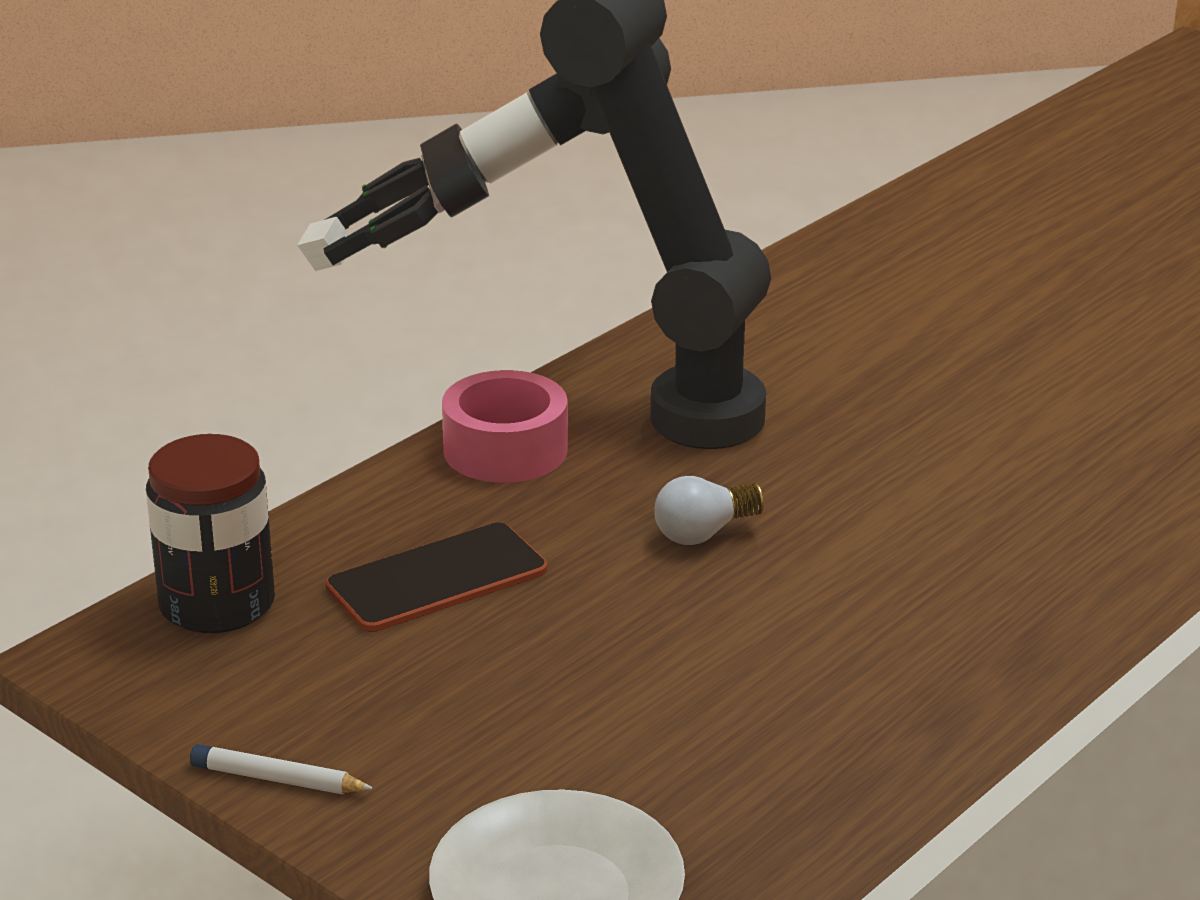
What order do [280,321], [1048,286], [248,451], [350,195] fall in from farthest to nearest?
[350,195] > [280,321] > [1048,286] > [248,451]

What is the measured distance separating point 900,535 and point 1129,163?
2.589ft

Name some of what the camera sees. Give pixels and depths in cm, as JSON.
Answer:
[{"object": "bulb", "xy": [702, 508], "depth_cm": 182.8}, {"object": "marker", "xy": [275, 770], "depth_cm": 159.7}]

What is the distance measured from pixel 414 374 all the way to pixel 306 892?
1.931 m

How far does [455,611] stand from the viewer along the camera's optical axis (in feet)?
5.842

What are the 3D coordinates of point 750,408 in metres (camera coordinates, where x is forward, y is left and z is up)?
(1.980, -0.126, 0.035)

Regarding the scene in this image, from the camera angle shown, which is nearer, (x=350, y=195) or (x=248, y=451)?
(x=248, y=451)

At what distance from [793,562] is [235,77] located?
99.45 inches

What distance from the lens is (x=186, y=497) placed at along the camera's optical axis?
169.2cm

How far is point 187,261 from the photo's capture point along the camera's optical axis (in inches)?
146.83

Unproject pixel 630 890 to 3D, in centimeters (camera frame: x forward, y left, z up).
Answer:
(150.7, -1.9, -28.1)

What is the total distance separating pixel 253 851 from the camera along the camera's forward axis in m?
1.556

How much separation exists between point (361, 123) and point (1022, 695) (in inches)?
107.10

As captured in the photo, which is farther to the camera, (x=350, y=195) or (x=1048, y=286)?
(x=350, y=195)

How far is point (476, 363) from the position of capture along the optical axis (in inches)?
135.73

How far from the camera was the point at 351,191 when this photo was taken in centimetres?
395.7

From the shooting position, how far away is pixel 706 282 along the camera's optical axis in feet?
6.266

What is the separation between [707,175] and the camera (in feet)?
13.183
